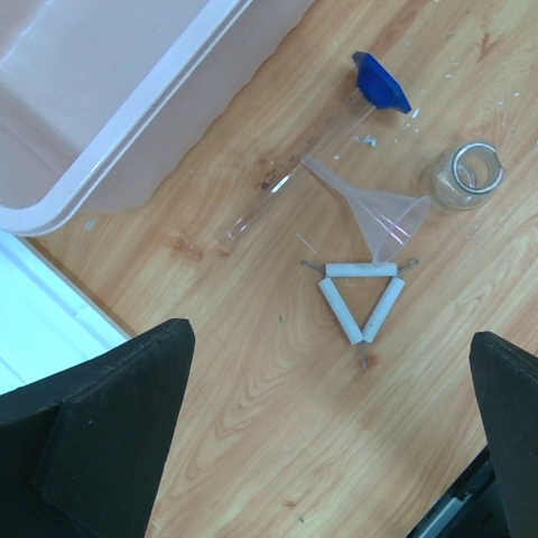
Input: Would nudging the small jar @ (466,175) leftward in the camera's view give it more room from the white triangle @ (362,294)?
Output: No.
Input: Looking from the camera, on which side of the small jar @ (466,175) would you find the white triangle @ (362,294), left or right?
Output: Left.
